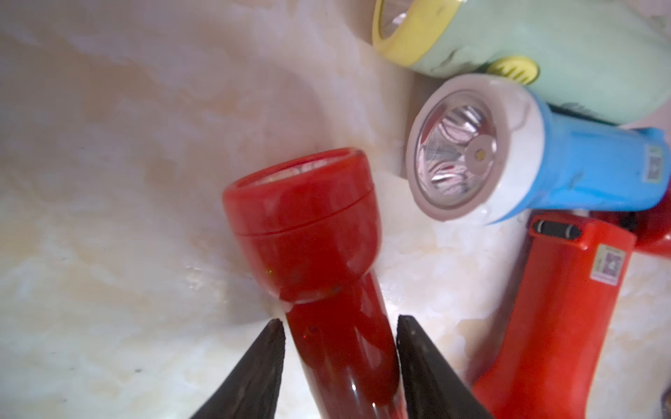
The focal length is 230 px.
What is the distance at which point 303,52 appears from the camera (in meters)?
0.089

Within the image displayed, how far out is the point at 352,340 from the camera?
7.4 cm

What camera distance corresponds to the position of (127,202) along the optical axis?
0.277 feet

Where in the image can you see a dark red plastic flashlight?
[308,232]

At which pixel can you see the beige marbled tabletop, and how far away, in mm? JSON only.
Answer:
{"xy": [109, 181], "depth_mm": 82}

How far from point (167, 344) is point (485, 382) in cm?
15.6

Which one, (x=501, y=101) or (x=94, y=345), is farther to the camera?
(x=94, y=345)

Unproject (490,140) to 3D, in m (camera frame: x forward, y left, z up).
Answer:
(0.067, -0.044, 0.016)

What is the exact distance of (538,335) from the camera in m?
0.111

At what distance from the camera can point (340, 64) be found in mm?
93

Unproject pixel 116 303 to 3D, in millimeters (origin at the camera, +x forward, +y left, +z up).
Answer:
(90, 85, -37)

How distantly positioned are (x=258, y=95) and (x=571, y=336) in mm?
166

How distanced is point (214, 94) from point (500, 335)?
18.9 cm

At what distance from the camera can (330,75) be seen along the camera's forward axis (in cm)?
9.2

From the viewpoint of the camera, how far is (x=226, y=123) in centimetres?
8.7

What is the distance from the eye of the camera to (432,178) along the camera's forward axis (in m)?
0.088

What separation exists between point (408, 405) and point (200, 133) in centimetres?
12.1

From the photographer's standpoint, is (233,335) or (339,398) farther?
(233,335)

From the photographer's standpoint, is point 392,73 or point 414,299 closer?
point 392,73
